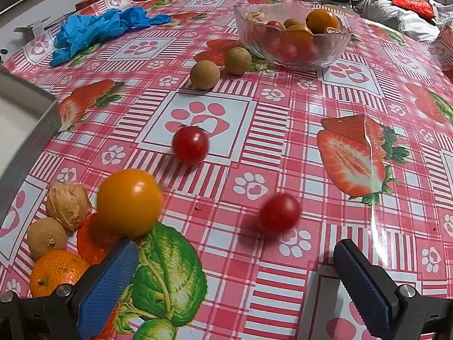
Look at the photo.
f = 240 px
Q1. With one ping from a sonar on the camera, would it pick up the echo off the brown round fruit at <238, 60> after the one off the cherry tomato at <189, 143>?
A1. yes

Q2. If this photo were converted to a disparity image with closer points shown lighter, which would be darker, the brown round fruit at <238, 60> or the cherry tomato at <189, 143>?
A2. the brown round fruit

